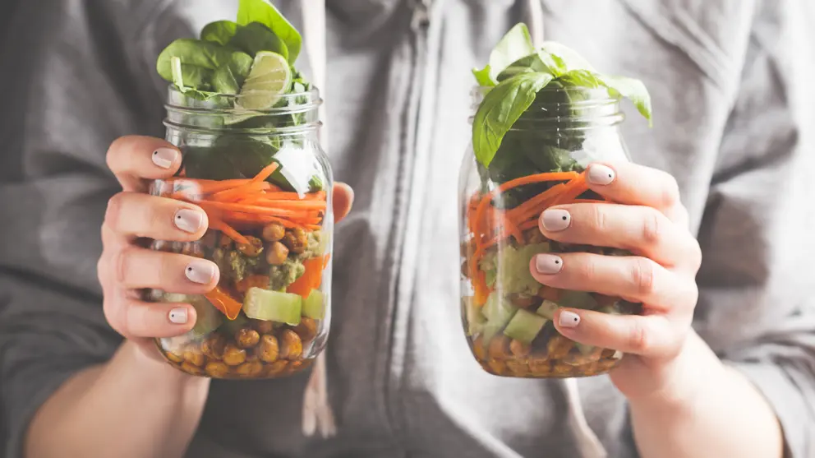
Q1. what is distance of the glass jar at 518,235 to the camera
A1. About 59.3cm.

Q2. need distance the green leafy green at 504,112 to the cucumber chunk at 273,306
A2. Somewhere around 13.6cm.

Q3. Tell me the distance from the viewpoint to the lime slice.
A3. 58.2cm.

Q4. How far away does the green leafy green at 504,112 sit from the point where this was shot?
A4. I'd say 56.3cm.

